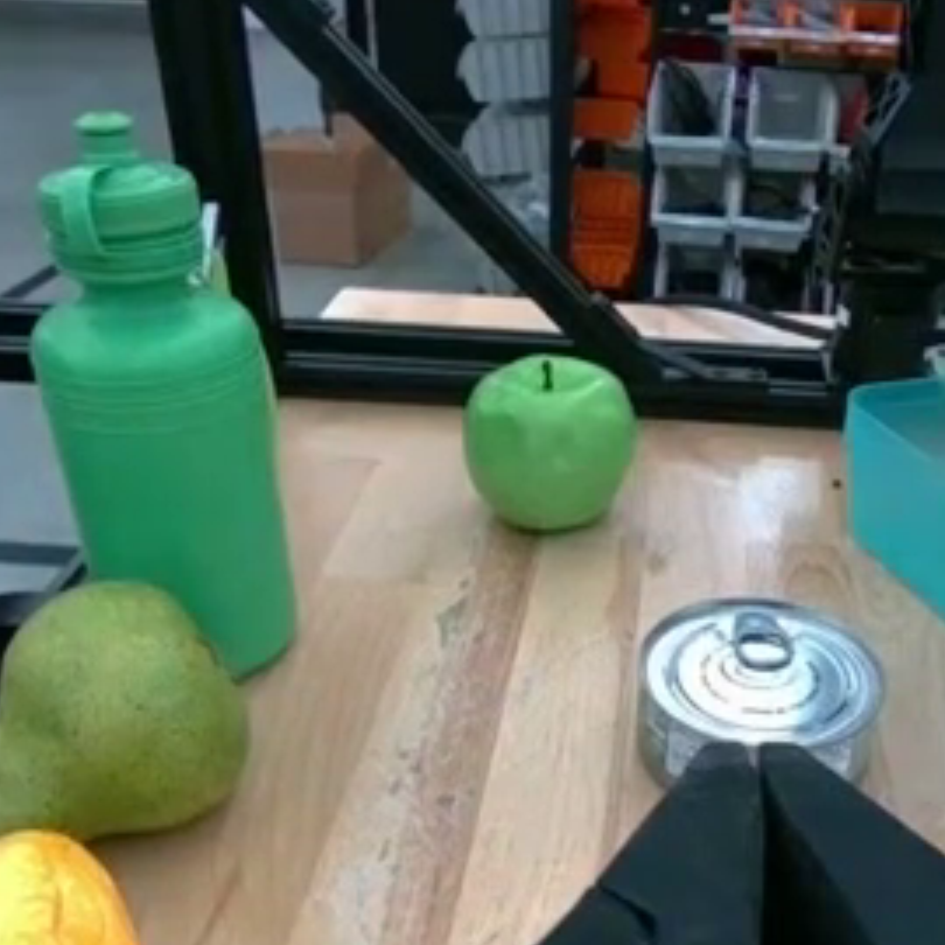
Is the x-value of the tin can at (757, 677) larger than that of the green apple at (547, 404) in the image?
yes

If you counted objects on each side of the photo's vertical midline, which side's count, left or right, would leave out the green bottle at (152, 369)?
right

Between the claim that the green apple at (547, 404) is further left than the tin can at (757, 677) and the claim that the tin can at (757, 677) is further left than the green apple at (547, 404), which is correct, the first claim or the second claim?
the first claim

